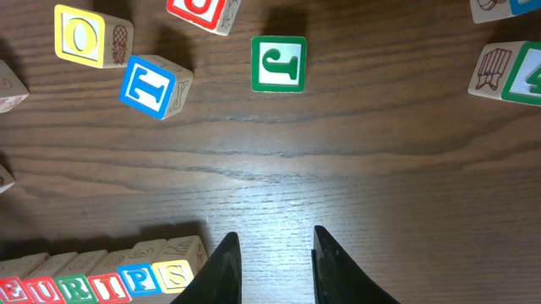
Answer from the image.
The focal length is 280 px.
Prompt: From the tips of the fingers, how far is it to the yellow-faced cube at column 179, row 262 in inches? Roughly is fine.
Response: ~5 in

